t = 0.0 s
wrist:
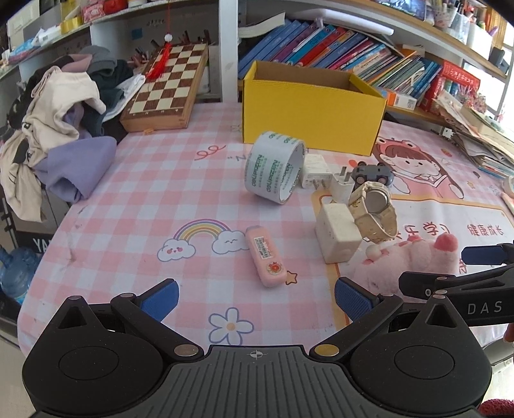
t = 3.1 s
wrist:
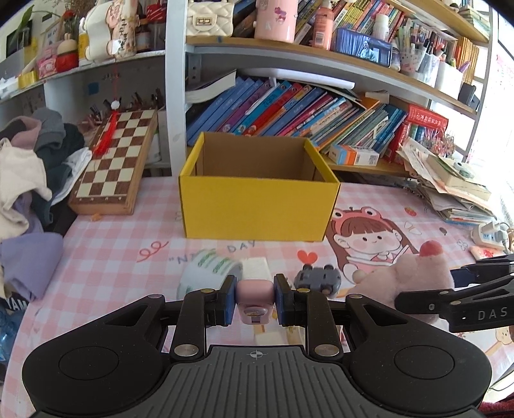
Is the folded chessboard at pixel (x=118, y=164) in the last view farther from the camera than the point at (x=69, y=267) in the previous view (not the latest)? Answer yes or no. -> yes
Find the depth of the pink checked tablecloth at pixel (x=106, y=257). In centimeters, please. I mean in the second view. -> 33.9cm
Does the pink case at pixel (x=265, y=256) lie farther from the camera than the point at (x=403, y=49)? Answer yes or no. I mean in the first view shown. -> no
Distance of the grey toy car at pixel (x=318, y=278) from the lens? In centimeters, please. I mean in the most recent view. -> 29.8cm
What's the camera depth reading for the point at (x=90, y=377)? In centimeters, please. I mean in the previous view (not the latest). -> 4.0cm
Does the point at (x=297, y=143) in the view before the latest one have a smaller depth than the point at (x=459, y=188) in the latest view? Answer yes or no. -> yes
